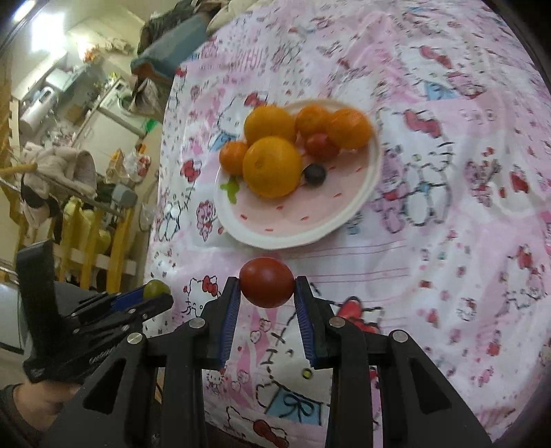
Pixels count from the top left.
[request] how far away is pixel (346, 332) from the camera in this shot
[reply] 2.7 in.
[request] Which sits closer to the camera, the red tomato located at (267, 283) or pixel (203, 243), in this frame?
[reply] The red tomato located at (267, 283).
[request] Which one is closer to the lens, pixel (174, 206) or pixel (411, 159), in this image?
[reply] Pixel (411, 159).
[request] Less than 8 in between the lens and pixel (188, 193)?
[reply] Nope.
[request] At what distance from the camera does pixel (108, 142) appear?
[reply] 71.8 in.
